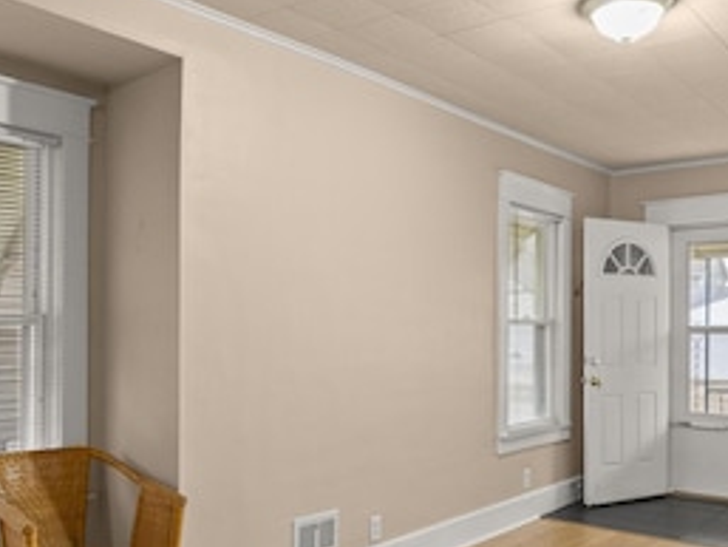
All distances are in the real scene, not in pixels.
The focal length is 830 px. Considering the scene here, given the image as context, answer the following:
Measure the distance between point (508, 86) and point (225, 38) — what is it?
5.20 feet

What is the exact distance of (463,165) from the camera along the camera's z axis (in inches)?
189

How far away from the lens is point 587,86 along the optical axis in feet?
14.2

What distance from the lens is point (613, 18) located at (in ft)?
10.4

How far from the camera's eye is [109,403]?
3.48 m

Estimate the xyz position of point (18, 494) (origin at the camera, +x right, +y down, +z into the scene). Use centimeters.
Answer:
(-131, 85, 313)

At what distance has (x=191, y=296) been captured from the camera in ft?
10.7

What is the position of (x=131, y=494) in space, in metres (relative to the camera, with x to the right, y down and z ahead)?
(-0.93, 0.90, 3.32)

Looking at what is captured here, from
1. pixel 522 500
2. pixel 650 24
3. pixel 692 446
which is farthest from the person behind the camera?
pixel 692 446

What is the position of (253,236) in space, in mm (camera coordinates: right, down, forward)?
(-458, -143, 3521)

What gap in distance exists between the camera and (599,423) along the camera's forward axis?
18.5ft

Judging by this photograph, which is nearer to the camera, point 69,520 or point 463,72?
point 69,520

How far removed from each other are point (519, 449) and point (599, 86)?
2.24 m

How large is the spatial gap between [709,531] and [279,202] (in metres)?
3.39

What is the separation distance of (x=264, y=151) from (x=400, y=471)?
177cm

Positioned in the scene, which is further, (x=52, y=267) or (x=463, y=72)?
(x=463, y=72)

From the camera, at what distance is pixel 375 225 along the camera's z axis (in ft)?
13.6

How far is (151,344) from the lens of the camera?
3.32 metres

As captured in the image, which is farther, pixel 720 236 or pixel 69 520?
pixel 720 236

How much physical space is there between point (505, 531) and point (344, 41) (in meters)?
3.01

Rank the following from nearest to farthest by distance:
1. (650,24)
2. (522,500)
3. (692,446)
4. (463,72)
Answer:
(650,24), (463,72), (522,500), (692,446)

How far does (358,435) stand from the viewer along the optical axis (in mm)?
3977

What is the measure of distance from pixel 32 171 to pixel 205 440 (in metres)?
1.31
